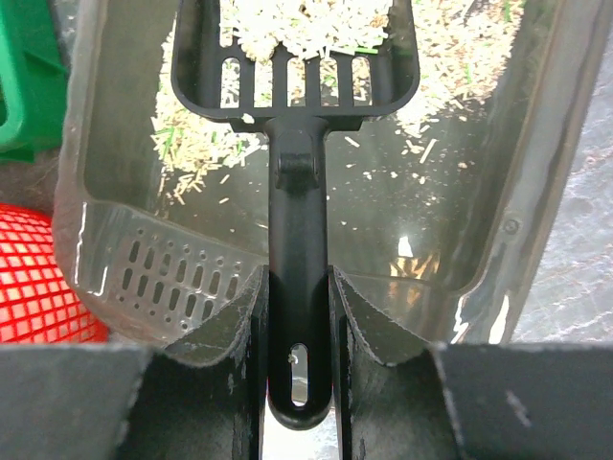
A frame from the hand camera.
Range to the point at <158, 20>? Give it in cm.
25.0 centimeters

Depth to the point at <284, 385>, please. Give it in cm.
12.6 centimeters

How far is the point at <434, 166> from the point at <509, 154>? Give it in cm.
7.8 centimeters

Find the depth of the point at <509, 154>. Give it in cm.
16.4 centimeters

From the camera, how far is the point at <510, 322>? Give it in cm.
16.6 centimeters

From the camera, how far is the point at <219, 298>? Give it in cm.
19.8 centimeters

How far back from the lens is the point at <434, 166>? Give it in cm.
24.2 centimeters

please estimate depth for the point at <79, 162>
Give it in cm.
19.7 centimeters

